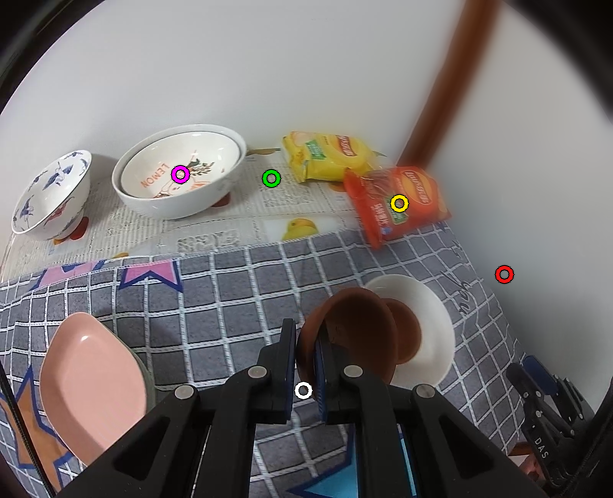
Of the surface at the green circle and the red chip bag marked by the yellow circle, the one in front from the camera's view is the red chip bag marked by the yellow circle.
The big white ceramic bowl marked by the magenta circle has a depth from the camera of 0.318 metres.
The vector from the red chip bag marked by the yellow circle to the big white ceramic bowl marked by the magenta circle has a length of 0.336 metres.
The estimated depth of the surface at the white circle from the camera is 0.207 metres.
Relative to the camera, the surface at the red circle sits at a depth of 0.388 metres.
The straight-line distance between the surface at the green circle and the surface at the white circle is 0.312 metres.
